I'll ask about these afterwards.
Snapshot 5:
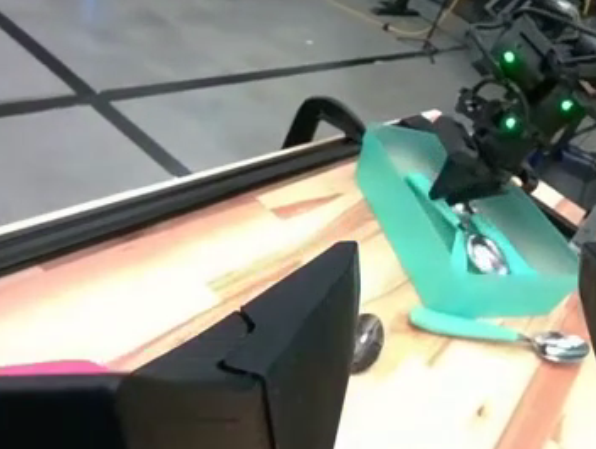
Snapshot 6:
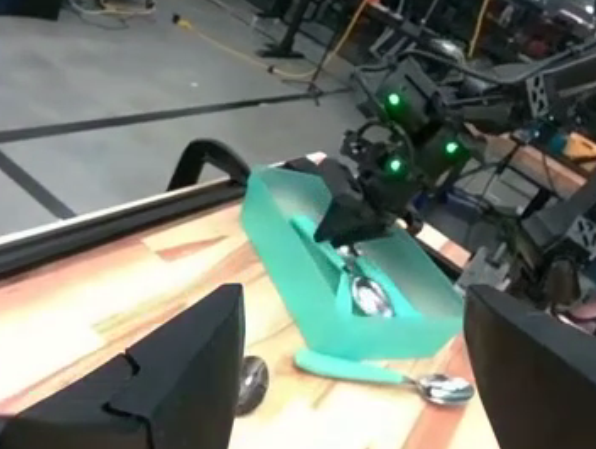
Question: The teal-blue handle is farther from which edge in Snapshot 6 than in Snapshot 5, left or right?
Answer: right

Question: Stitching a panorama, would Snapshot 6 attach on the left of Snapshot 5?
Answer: no

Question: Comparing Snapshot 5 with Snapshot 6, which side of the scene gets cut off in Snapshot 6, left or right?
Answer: left

